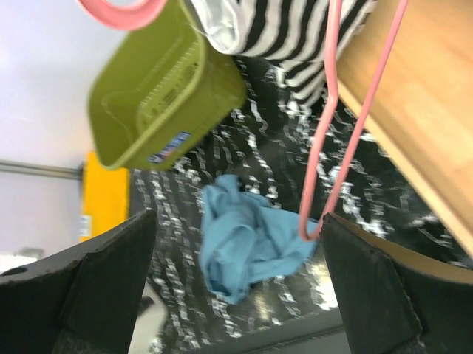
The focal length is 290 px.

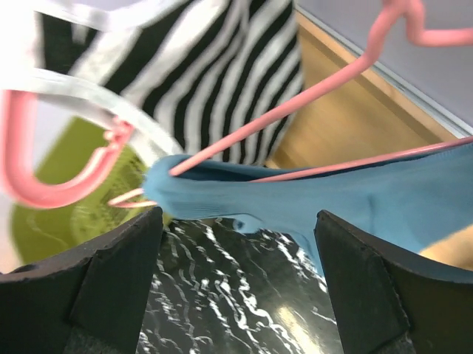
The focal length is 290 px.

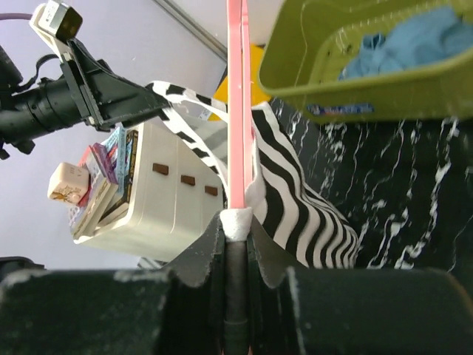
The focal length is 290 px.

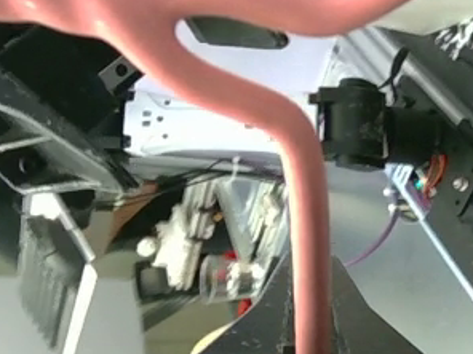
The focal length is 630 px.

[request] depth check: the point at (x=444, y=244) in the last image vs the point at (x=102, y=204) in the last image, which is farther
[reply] The point at (x=102, y=204) in the last image, it's more distant.
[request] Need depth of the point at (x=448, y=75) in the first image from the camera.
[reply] Its depth is about 42.6 cm.
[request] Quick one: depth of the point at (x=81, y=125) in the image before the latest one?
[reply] 76.5 cm or so.
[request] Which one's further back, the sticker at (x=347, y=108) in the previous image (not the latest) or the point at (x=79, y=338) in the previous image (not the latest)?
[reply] I think the sticker at (x=347, y=108) in the previous image (not the latest).
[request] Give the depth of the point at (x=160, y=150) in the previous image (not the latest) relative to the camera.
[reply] Roughly 67.3 cm.
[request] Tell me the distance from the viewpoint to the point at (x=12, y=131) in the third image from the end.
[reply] Around 16.5 cm.
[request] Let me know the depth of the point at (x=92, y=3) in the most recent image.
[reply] Looks like 8.8 cm.
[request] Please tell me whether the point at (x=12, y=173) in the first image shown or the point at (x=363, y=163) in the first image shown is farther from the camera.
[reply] Looks like the point at (x=12, y=173) in the first image shown.
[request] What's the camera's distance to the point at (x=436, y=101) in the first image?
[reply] I'd estimate 43.2 cm.
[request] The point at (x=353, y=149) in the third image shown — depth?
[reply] Approximately 56.3 cm.
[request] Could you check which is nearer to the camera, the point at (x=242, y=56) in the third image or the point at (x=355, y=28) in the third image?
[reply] The point at (x=242, y=56) in the third image, I think.
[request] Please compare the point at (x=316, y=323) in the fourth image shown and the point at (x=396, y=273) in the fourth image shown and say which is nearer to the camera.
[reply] The point at (x=316, y=323) in the fourth image shown.
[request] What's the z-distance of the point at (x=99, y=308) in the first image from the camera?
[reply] Maybe 9.1 cm.
